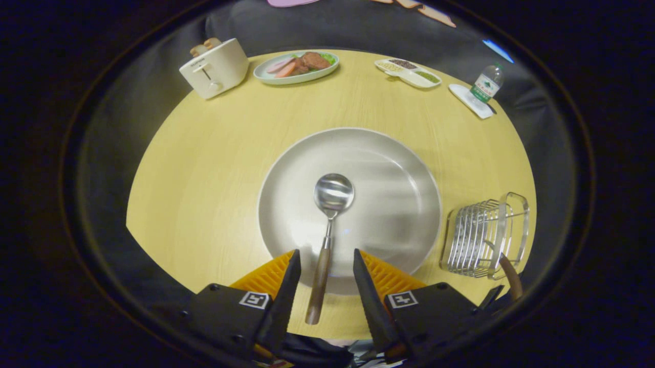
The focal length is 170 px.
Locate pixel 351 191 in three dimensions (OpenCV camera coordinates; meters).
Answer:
(0.024, 0.001, 0.190)

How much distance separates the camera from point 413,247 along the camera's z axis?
0.537ft

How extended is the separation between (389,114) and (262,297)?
0.314 m

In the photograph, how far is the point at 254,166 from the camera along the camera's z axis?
0.218 metres

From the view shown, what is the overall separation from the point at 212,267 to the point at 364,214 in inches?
8.94

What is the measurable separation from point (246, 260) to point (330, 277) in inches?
4.18

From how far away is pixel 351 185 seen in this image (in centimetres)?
19.3

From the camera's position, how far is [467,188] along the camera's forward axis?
0.199 m

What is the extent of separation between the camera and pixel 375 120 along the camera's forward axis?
9.53 inches

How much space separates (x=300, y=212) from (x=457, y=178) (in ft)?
0.778

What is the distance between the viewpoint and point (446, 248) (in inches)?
6.46

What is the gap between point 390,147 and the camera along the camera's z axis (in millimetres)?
207

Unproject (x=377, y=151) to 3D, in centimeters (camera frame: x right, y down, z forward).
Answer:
(6.3, -6.0, 21.3)

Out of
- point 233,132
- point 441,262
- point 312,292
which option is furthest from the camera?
point 233,132

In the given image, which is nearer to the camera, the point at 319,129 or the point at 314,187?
the point at 314,187

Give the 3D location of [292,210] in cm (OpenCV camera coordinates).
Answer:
(-4.4, 2.7, 19.1)

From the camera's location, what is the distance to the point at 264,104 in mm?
267

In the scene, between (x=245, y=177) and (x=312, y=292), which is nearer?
(x=312, y=292)

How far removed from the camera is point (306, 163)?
207 mm

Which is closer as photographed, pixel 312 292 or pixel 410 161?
pixel 312 292

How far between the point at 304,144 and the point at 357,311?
247 mm

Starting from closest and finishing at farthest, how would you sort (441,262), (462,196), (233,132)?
(441,262) → (462,196) → (233,132)

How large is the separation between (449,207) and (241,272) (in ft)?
0.969
